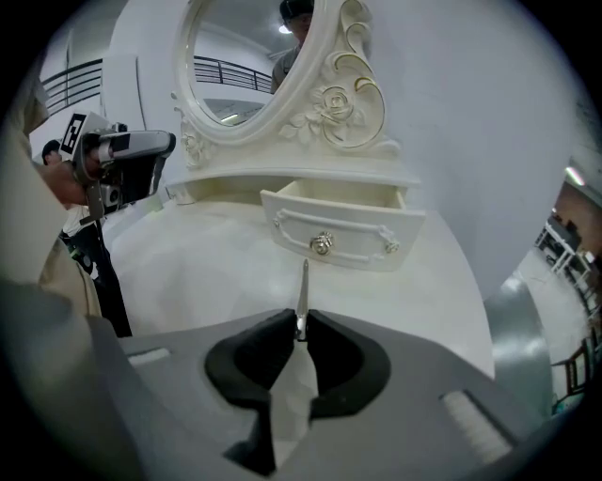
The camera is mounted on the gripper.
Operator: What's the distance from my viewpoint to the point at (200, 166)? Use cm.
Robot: 43.2 cm.
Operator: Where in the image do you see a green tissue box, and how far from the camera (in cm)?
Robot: No green tissue box in view.
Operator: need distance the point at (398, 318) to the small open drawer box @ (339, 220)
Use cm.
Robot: 11.1 cm.
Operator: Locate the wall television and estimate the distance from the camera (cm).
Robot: No wall television visible.
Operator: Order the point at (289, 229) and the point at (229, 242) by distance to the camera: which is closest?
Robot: The point at (289, 229).
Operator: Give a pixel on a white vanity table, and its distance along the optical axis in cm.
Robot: (207, 264), 18.8 cm
